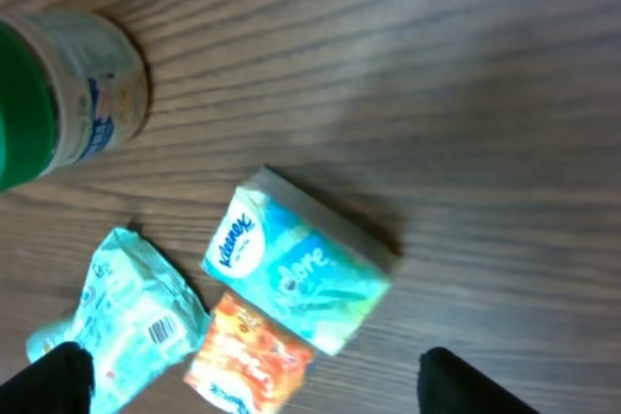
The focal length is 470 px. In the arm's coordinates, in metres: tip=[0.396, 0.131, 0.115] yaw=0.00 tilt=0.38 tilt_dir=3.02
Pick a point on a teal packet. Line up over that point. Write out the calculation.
Teal packet: at (293, 257)
Where the gripper would land: (374, 181)
Offset right in the picture ≈ -0.025 m
Offset up in the picture ≈ -0.027 m
Picture right, in the arm's axes = (cos(yaw), sin(yaw)) = (cos(0.00), sin(0.00)) = (1.000, 0.000)
Picture up, in the arm's axes = (-sin(yaw), cos(yaw)) = (0.000, 1.000)
Move = offset right × picture right + offset up × picture up = -0.025 × (1.000, 0.000) + (-0.027) × (0.000, 1.000) = (-0.025, -0.027) m
New position = tip + move = (0.396, 0.131) + (-0.025, -0.027) = (0.371, 0.104) m
Distance to move = √((-0.025)² + (-0.027)²) = 0.037 m
Lined up before the move (within 0.02 m)? 0.037 ≥ 0.02, so no
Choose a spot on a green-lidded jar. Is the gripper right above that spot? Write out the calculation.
Green-lidded jar: at (13, 87)
Where the gripper would land: (374, 181)
Offset right in the picture ≈ -0.112 m
Offset up in the picture ≈ 0.043 m
Picture right, in the arm's axes = (cos(yaw), sin(yaw)) = (cos(0.00), sin(0.00)) = (1.000, 0.000)
Picture up, in the arm's axes = (-sin(yaw), cos(yaw)) = (0.000, 1.000)
Move = offset right × picture right + offset up × picture up = -0.112 × (1.000, 0.000) + 0.043 × (0.000, 1.000) = (-0.112, 0.043) m
New position = tip + move = (0.396, 0.131) + (-0.112, 0.043) = (0.284, 0.174) m
Distance to move = √((-0.112)² + 0.043²) = 0.120 m
Lined up (within 0.02 m)? 0.120 ≥ 0.02, so no
